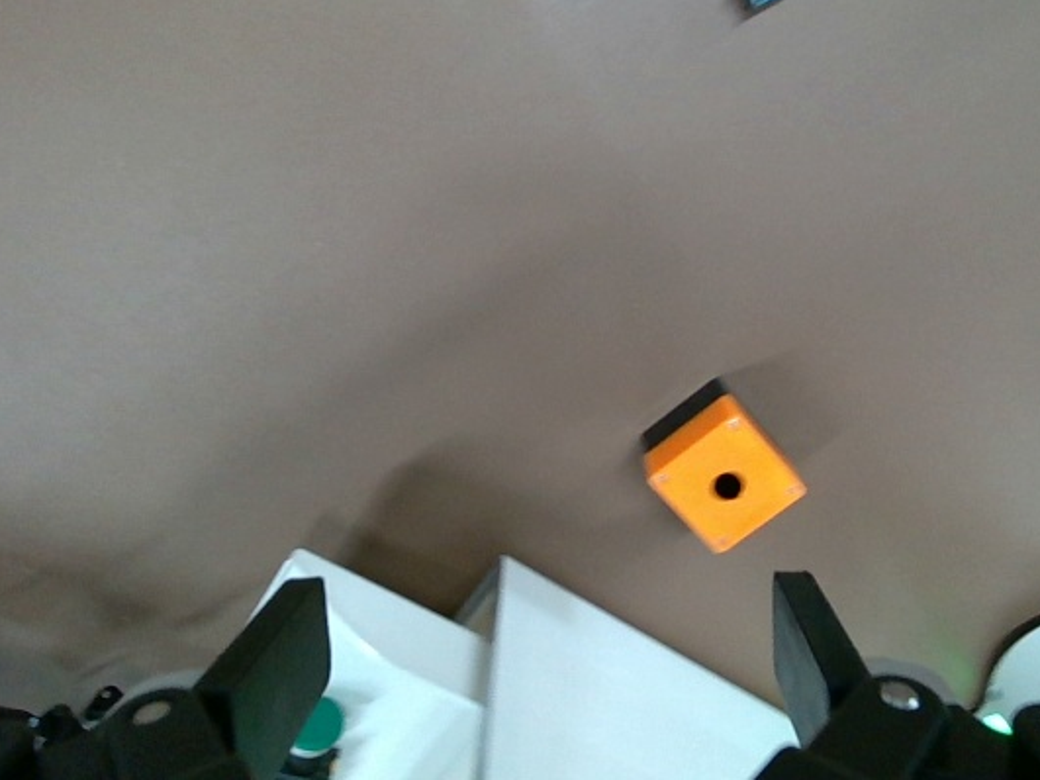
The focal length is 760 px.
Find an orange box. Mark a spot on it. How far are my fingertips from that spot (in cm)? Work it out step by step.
Where the fingertips would meet: at (550, 588), depth ≈ 16.4 cm
Orange box: at (709, 461), depth ≈ 49.0 cm
Ahead = object depth - fingertip depth = 49.0 - 16.4 = 32.6 cm
Right of the fingertips ≈ 8.2 cm
Down from the fingertips ≈ 3.6 cm
Distance = sqrt(ahead^2 + right^2 + down^2) = sqrt(32.6^2 + 8.2^2 + 3.6^2) = 33.8 cm
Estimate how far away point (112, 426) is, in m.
0.527
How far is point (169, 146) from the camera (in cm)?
47.1
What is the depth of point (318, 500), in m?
0.553
